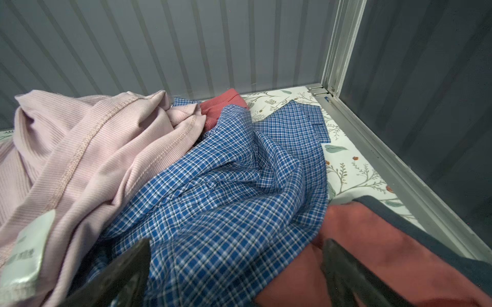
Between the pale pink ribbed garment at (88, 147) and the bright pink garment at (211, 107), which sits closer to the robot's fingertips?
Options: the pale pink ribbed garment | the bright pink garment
the pale pink ribbed garment
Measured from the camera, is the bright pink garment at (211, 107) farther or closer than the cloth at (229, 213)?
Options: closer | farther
farther
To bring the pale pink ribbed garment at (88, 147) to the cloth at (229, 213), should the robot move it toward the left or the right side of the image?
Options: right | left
right
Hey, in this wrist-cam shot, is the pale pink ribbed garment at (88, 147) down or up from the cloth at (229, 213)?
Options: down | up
up
